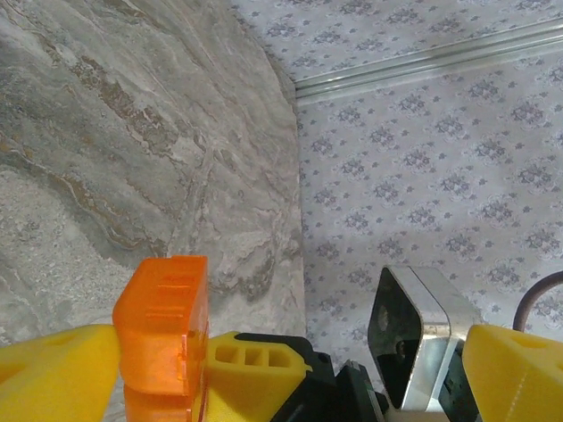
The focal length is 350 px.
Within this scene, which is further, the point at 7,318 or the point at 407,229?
the point at 407,229

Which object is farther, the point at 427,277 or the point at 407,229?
the point at 407,229

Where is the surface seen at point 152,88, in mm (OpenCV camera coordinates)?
(-130, -122, 351)

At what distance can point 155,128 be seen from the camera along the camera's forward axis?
1.150 feet

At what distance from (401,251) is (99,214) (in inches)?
22.29

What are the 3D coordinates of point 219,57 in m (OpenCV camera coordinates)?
(-0.084, -0.206, 0.471)

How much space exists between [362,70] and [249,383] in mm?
708

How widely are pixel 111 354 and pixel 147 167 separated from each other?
0.273 metres

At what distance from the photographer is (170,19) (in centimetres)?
38.5

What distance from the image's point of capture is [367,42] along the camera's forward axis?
0.645 m

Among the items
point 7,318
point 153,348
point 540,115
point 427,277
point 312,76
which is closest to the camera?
point 153,348

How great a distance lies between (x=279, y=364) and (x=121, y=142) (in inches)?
9.61

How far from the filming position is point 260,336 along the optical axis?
171mm

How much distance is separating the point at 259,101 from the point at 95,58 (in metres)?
0.311

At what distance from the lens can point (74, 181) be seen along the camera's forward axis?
266 mm

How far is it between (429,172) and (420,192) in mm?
42

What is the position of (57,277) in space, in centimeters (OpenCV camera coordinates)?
(-15.9, 4.7, 24.9)

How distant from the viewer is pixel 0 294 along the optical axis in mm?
216

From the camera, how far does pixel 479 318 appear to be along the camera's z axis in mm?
113

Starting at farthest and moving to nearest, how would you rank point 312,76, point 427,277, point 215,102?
point 312,76 > point 215,102 > point 427,277

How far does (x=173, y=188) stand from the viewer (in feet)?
1.209

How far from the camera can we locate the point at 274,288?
56.7 cm
